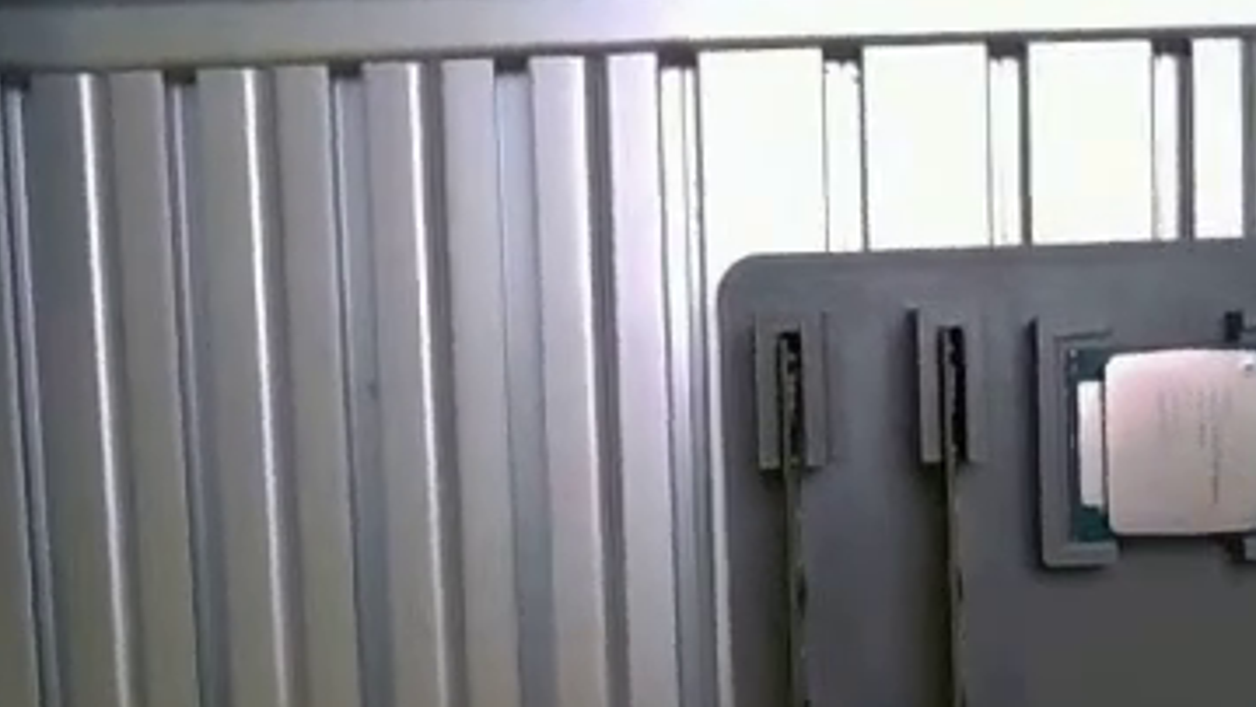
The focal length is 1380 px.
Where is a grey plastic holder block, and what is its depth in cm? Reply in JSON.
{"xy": [1163, 701], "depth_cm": 33.2}
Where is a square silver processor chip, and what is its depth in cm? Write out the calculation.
Location: (1187, 407)
Edge pixels: (1189, 351), (1189, 533)
Apparent size = 533 - 351 = 182 px
True size ≈ 4.2 cm
Distance from the camera = focal length · true size / apparent size = 1380 · 4.2 / 182 = 31.8 cm
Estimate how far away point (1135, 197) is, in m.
0.332
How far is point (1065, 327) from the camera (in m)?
0.315
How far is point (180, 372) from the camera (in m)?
0.334
